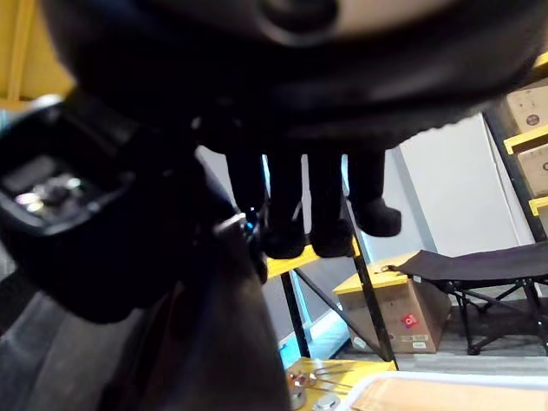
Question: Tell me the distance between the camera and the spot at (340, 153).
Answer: It's roughly 8.0cm from the lens.

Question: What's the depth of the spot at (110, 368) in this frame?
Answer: Depth: 5.8cm.

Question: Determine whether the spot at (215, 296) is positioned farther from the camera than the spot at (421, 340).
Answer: No.

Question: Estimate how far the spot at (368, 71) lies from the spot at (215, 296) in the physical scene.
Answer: approx 6.3cm

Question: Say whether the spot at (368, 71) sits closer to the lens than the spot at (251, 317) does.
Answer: Yes.

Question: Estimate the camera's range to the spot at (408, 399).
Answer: 32.3cm, roughly.

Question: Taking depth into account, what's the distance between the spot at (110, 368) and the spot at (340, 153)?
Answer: Somewhere around 8.0cm.

